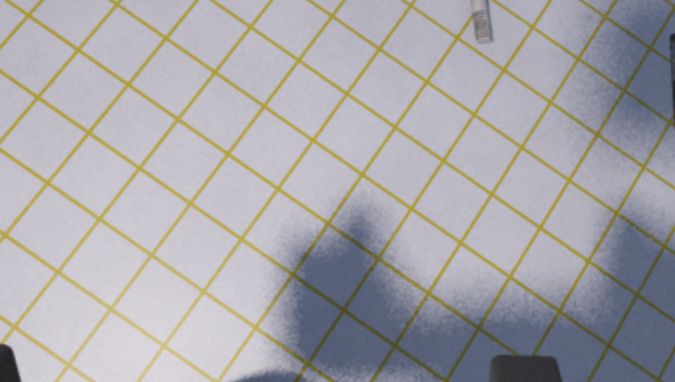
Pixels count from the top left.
how far away is the bolt at (478, 4) from the camera in this shot
A. 353mm
B. 190mm
A.
distance from camera to the spot at (64, 50)?
A. 138mm
B. 344mm
C. 218mm
B.
Find the distance between the spot at (115, 116) and the bolt at (478, 4).
A. 351mm
B. 182mm
C. 94mm
B.
What's the camera's distance to the spot at (609, 69)?
A. 221mm
B. 363mm
B.
